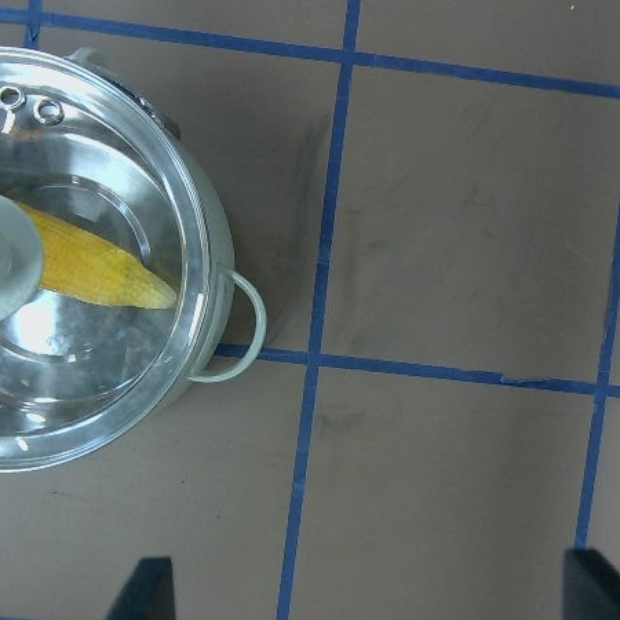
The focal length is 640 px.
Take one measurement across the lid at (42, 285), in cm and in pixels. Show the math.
True size ≈ 23.6 cm
Edges: (42, 53), (42, 466)
Apparent size = 466 - 53 = 413 px
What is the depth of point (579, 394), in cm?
52.3
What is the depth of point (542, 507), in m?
0.526
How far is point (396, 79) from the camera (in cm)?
50.1
